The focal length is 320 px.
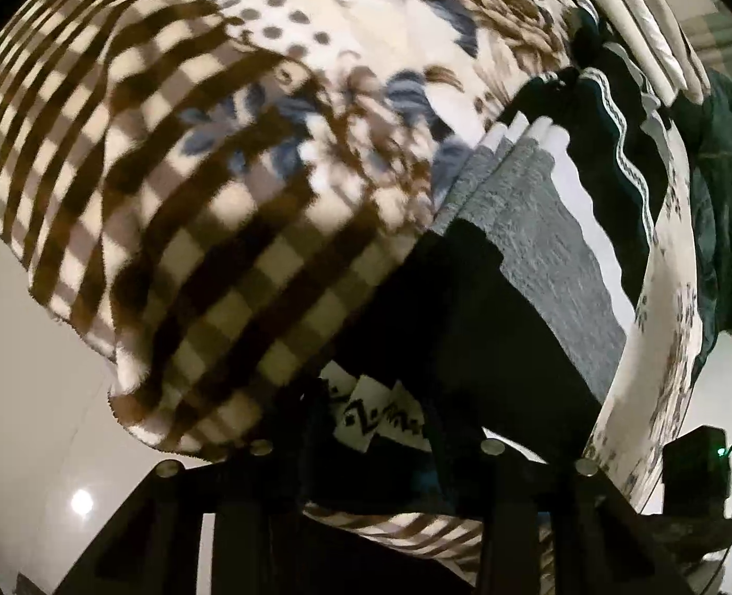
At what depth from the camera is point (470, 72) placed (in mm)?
182

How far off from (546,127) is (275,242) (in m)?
0.207

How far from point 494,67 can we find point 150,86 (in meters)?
0.237

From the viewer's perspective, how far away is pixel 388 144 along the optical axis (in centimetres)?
16.0

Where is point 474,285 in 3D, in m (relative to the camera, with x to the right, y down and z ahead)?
(0.057, -0.007, 0.164)

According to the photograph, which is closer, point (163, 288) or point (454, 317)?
point (163, 288)

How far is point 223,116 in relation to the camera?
127mm

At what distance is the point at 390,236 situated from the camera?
0.538ft

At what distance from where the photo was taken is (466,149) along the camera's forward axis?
0.595 ft

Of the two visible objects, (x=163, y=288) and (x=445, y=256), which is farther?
(x=445, y=256)

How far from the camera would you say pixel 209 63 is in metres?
0.120

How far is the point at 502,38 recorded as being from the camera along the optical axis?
7.63 inches

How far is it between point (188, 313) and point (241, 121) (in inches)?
3.72

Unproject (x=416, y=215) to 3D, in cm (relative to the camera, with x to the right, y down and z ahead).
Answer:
(2.7, -4.4, 16.8)

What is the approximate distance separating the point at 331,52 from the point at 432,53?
7.4 centimetres

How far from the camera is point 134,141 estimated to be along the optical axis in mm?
108

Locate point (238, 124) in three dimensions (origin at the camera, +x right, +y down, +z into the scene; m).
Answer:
(-0.062, -0.084, 0.131)

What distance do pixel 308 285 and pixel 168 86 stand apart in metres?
0.129

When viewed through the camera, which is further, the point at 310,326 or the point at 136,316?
the point at 310,326

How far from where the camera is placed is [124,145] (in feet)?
0.346

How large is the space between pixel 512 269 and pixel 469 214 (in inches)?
1.60
